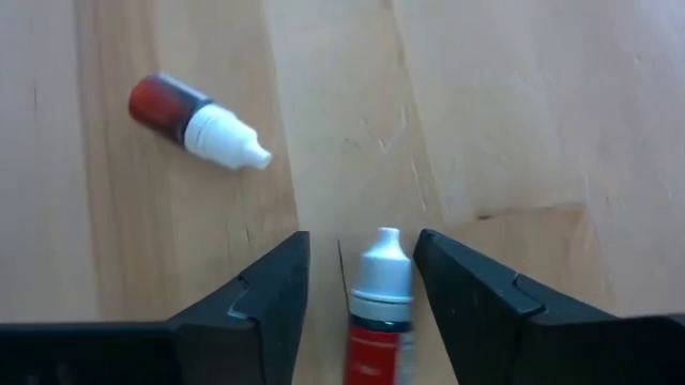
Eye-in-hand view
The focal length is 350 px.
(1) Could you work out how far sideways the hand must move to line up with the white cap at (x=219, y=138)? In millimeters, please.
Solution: Around 44 millimeters to the left.
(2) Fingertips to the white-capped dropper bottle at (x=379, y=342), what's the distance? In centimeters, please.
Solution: Estimated at 3.3 centimeters.
